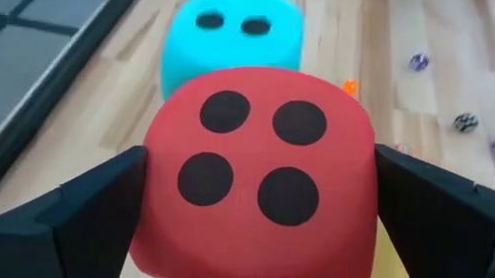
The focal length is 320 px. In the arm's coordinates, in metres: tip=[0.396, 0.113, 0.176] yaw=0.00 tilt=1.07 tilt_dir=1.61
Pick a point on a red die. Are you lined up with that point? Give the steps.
Red die: at (258, 169)
Spot straight below the gripper: (260, 157)
Gap right in the image ~ -0.001 m
Gap up in the image ~ -0.011 m
Image right, in the arm's axes = (cos(yaw), sin(yaw)) = (cos(0.00), sin(0.00)) = (1.000, 0.000)
Image up, in the arm's axes = (-sin(yaw), cos(yaw)) = (0.000, 1.000)
Move = gap right * image right + gap up * image up = -0.001 * (1.000, 0.000) + (-0.011) * (0.000, 1.000) = (-0.001, -0.011) m
Target = tip + move = (0.396, 0.113) + (-0.001, -0.011) = (0.395, 0.102) m
Length of the move = sqrt((-0.001)**2 + (-0.011)**2) = 0.011 m
Lined up (within 0.02 m)? 0.011 < 0.02, so yes
